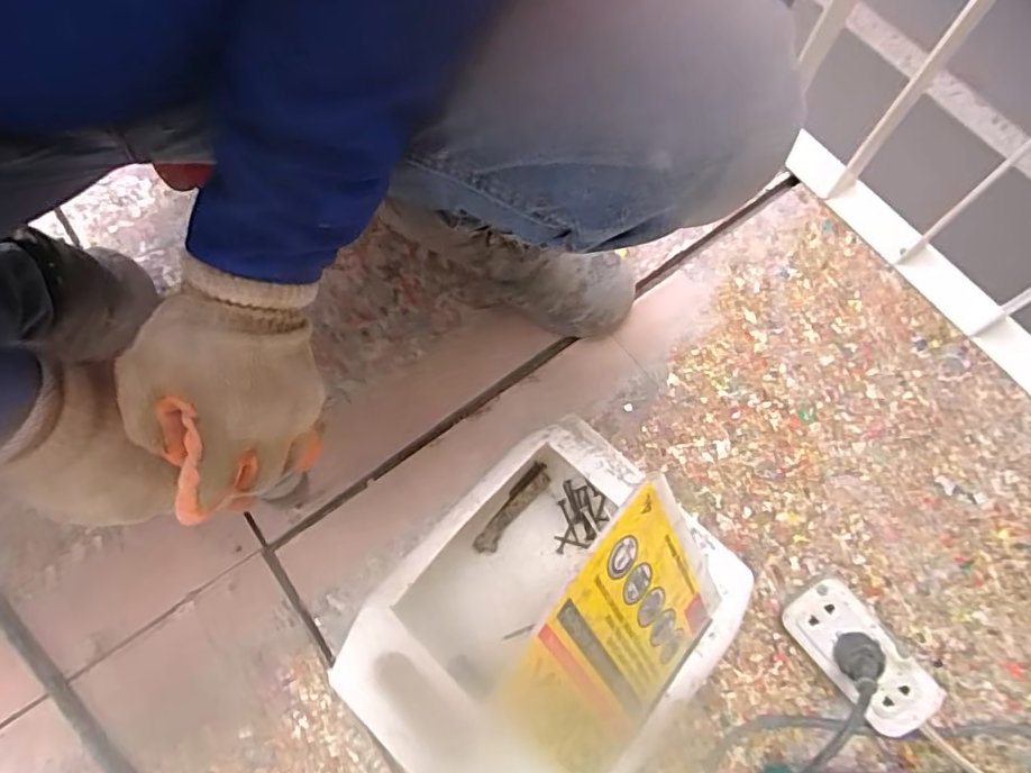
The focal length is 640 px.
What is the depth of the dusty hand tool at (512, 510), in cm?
55.7
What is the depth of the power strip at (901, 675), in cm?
50.8
